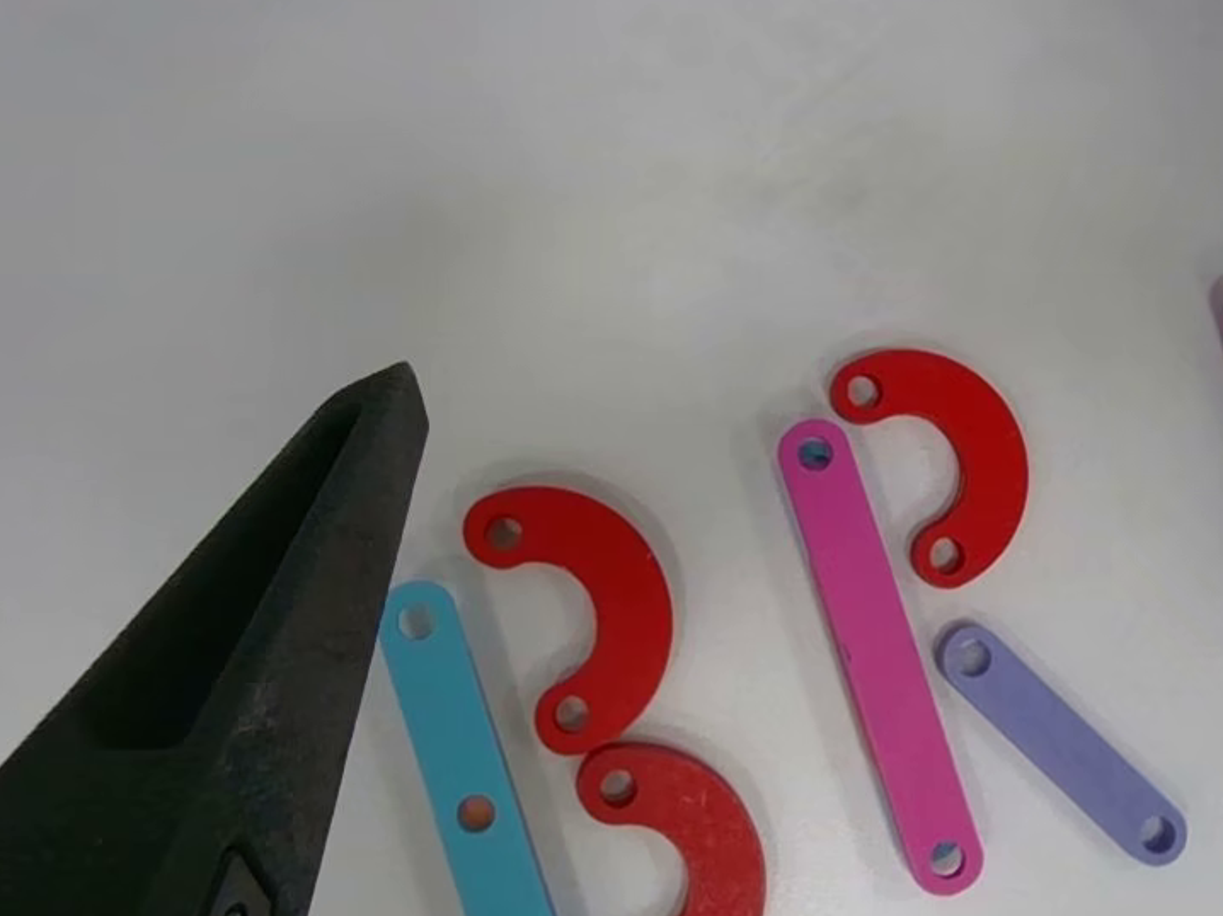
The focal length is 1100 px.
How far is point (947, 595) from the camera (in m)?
0.308
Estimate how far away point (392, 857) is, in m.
0.281
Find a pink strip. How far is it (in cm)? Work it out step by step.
Location: (847, 559)
Edges: (804, 421), (955, 893)
Span in pixels = √((955 − 804)² + (893 − 421)²) = 496 px
True span ≈ 13.2 cm
Depth = focal length × true span / span in pixels = 1100 × 13.2 / 496 = 29.3 cm
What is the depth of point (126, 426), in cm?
28.7
